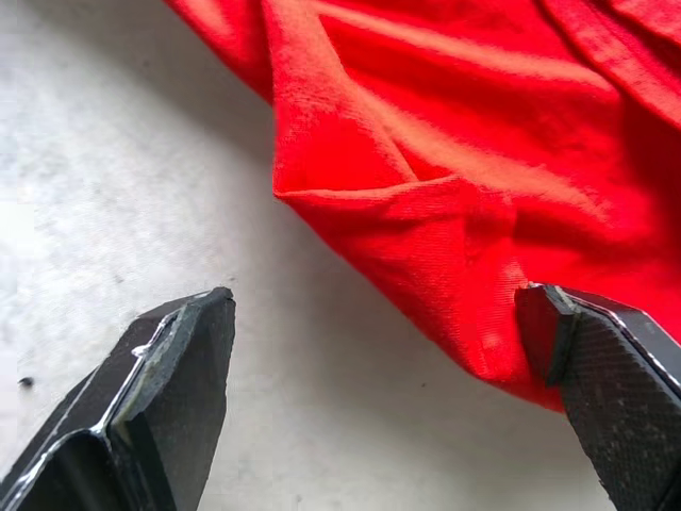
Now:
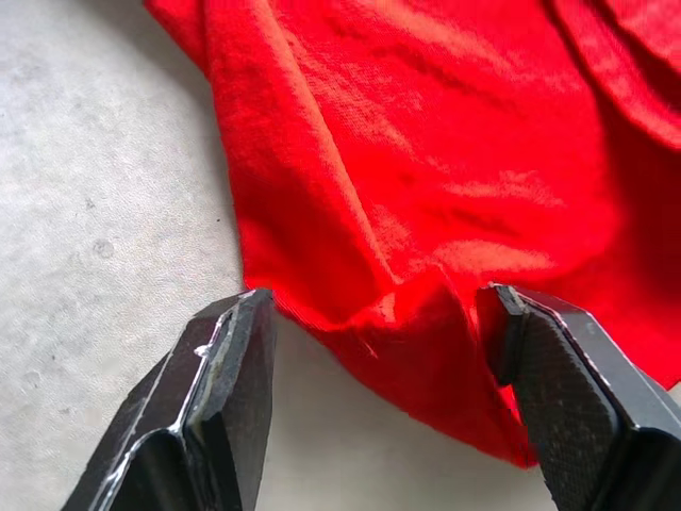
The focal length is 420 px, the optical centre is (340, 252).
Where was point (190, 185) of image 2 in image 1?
[203, 251]
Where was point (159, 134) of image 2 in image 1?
[169, 208]
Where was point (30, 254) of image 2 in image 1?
[75, 332]
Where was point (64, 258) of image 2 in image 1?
[103, 331]
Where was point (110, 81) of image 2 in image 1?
[120, 166]
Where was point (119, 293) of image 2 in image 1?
hidden
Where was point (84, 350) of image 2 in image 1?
hidden
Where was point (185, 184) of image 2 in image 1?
[199, 251]
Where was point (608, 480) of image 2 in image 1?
on the gripper
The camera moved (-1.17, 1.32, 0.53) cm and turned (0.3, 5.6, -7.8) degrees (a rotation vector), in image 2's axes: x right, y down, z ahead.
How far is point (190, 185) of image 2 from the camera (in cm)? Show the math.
Same point in image 1: (203, 251)
Lens distortion: small
Without the rotation = (203, 251) rotated by (-0.3, -5.6, 7.8) degrees = (157, 231)
Disparity in y = 231 - 185 = 46 px
Pixels from centre = 231 - 252 = -21 px
Depth = (focal length * move down - pixels from centre * move ahead) / disparity = (420 * 1.32 - (-21) * 0.53) / 46 = (554.4 - (-11.13)) / 46 = 565.53 / 46 = 12.3 cm
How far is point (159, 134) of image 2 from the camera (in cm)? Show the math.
Same point in image 1: (169, 208)
Lens distortion: small
Without the rotation = (169, 208) rotated by (-0.3, -5.6, 7.8) degrees = (127, 182)
Disparity in y = 182 - 134 = 48 px
Pixels from centre = 182 - 252 = -70 px
Depth = (focal length * move down - pixels from centre * move ahead) / disparity = (420 * 1.32 - (-70) * 0.53) / 48 = (554.4 - (-37.1)) / 48 = 591.5 / 48 = 12.3 cm
